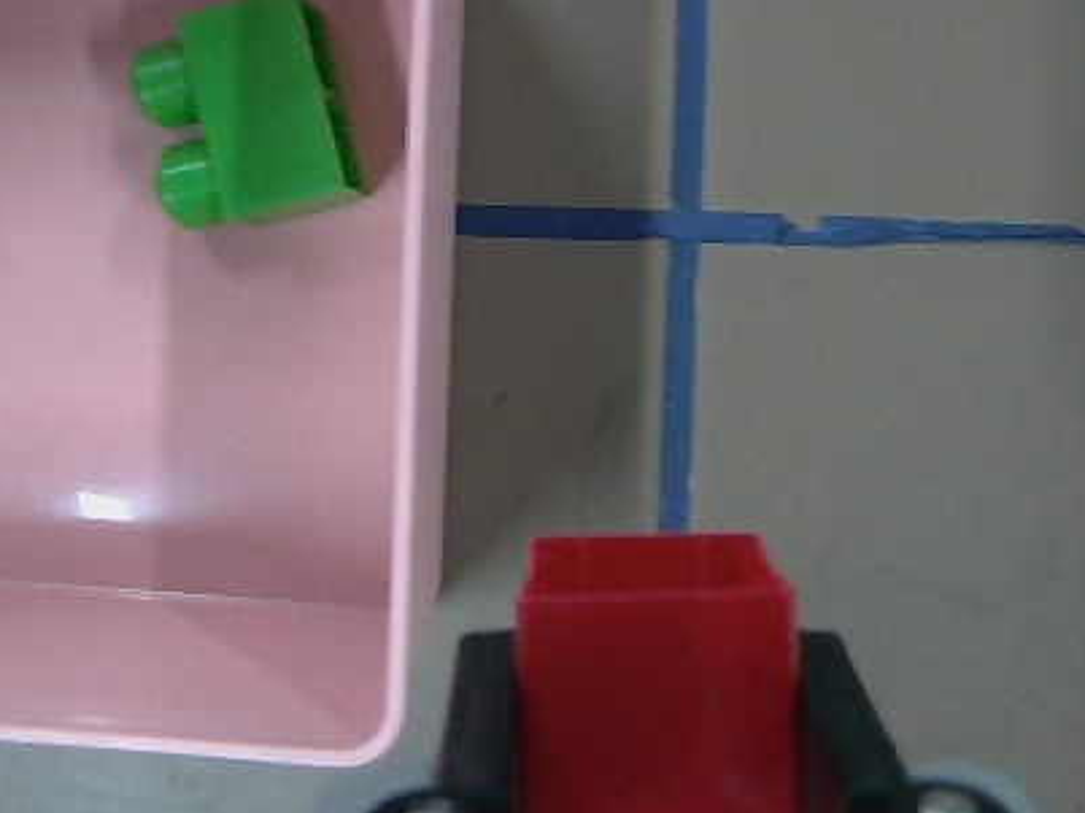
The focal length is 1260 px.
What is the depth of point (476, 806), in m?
0.116
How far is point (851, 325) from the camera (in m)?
0.388
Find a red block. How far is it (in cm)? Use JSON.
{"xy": [654, 646], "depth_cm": 13.9}
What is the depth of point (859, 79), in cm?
39.0
